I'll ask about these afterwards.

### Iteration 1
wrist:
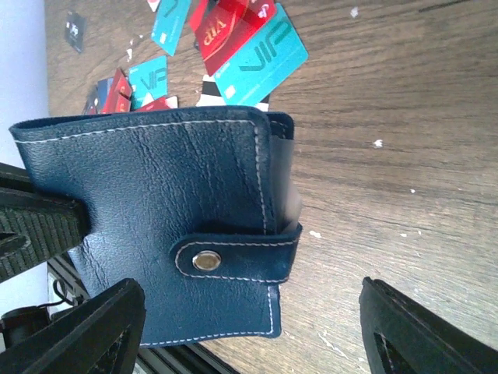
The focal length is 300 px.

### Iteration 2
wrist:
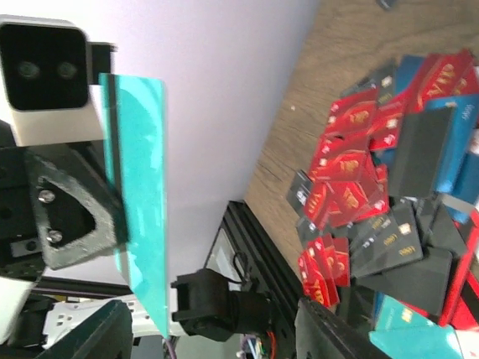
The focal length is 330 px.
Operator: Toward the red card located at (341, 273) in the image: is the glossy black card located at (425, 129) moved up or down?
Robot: Down
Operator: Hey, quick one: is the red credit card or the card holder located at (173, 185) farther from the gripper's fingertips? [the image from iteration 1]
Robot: The red credit card
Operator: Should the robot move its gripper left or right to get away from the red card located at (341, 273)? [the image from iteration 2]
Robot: Left
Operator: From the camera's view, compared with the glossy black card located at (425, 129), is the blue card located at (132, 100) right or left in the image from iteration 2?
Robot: Left
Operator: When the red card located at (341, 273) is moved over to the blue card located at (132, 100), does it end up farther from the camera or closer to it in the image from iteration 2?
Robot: Closer
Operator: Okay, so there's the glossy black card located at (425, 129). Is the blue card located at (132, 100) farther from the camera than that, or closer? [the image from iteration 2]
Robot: Closer
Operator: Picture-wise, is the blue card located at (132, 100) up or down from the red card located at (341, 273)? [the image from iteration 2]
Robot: Up
